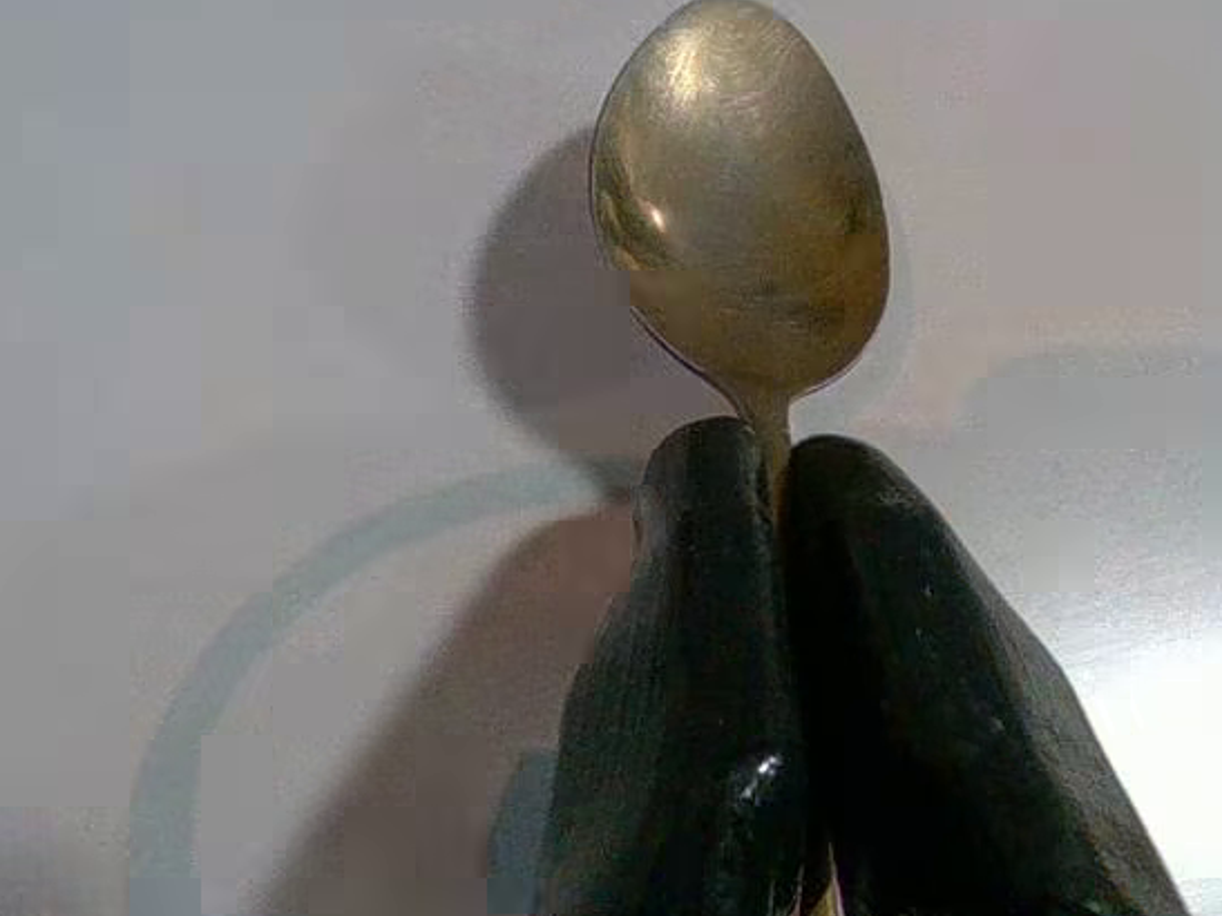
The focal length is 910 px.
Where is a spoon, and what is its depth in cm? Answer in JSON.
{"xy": [745, 191], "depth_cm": 12.0}
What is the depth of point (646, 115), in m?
0.12
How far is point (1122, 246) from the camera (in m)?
0.14
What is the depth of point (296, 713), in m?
0.10
